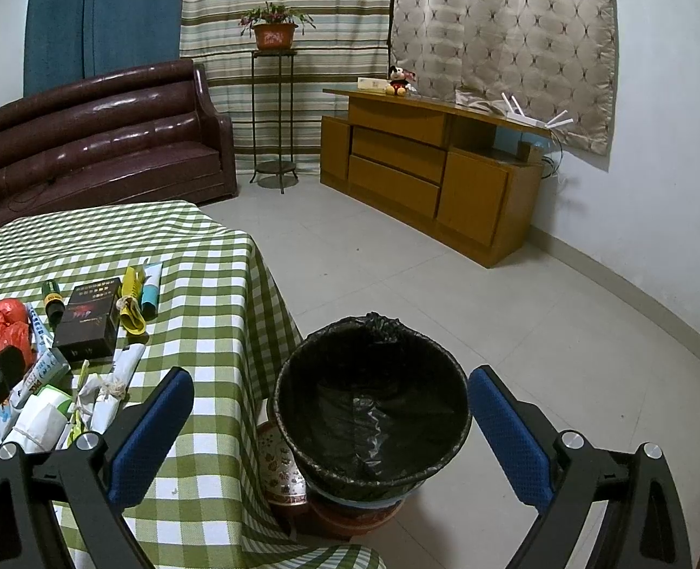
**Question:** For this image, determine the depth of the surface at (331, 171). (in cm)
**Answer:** 211.8

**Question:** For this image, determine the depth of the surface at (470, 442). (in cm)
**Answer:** 78.9

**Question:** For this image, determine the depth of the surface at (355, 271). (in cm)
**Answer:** 141.1

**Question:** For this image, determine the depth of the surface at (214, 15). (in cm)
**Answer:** 172.4

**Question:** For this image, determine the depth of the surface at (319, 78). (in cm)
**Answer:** 205.5

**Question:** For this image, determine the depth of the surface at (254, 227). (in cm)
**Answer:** 167.9

